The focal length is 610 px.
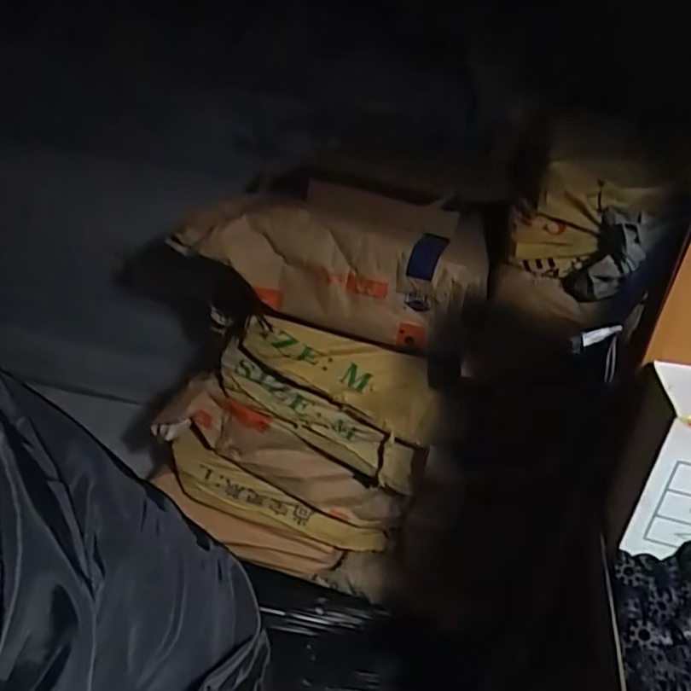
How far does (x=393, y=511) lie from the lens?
127.9 cm

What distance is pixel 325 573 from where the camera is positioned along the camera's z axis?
137.4cm

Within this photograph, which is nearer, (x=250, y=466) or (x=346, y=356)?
(x=346, y=356)

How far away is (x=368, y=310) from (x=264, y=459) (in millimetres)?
447

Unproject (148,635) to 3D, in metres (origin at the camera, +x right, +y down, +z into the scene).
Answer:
(-0.086, 0.127, 0.266)

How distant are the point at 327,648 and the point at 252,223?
79.6cm

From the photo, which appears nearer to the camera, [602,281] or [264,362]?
[602,281]

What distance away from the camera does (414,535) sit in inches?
50.00

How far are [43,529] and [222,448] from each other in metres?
1.150

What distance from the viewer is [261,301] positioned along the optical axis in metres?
1.078

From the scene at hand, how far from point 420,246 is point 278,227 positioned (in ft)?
0.779

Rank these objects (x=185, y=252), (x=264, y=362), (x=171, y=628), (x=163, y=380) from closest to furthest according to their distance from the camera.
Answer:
(x=171, y=628) → (x=185, y=252) → (x=264, y=362) → (x=163, y=380)

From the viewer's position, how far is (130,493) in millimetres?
277

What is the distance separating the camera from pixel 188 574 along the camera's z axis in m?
0.292

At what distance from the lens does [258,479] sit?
1346 millimetres

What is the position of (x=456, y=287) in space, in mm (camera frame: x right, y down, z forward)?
(177, -92, 966)

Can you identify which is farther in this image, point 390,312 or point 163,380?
point 163,380

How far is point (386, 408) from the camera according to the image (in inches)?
43.72

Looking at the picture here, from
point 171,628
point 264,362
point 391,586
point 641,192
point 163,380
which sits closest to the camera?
point 171,628

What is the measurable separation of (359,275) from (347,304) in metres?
0.067

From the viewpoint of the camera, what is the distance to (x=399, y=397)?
1.091 meters

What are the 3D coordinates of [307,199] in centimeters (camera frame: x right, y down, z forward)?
(-7.2, -27.8, 115.4)

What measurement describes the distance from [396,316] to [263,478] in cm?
52.9
